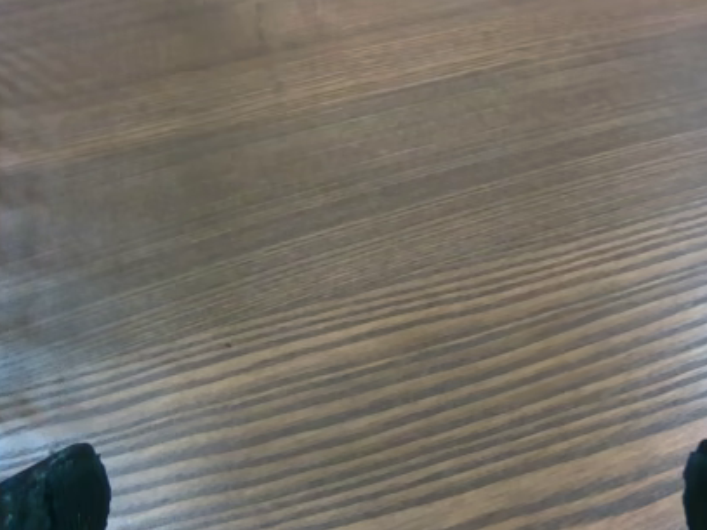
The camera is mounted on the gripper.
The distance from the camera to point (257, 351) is 0.247 m.
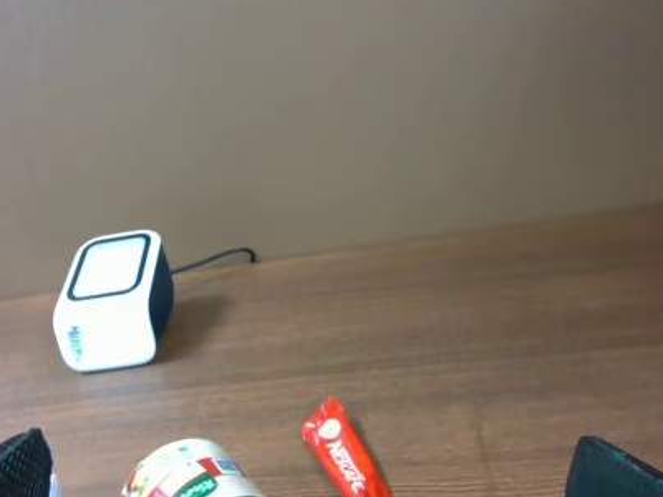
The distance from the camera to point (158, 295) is 0.510 m.
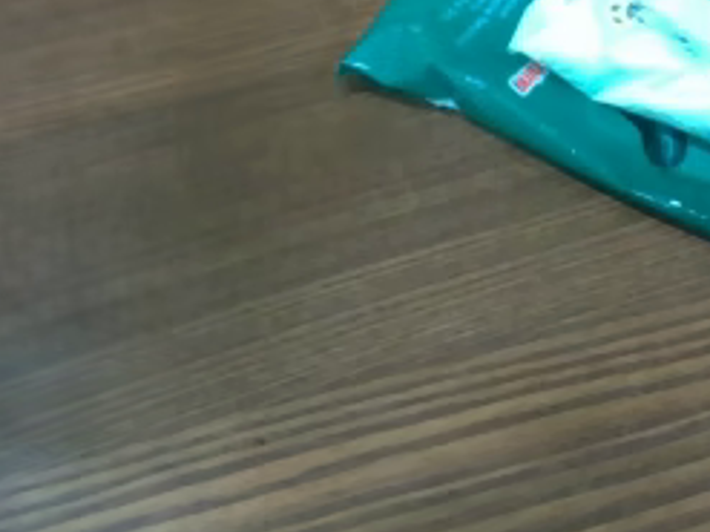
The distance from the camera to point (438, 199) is 0.286 m.
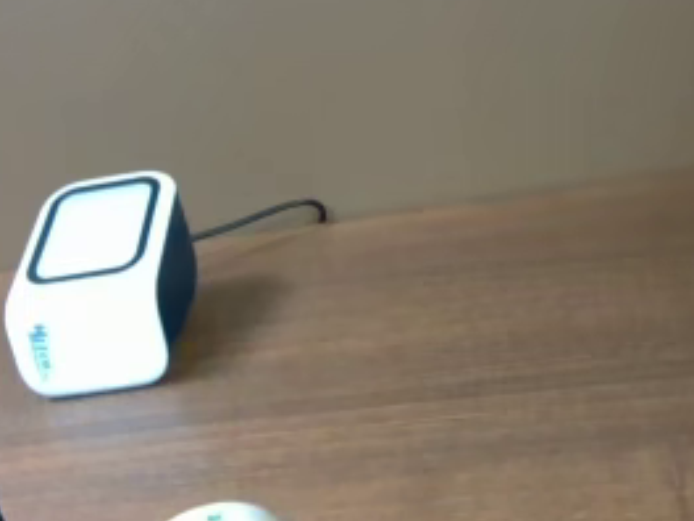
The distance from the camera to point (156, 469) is 0.436 m.
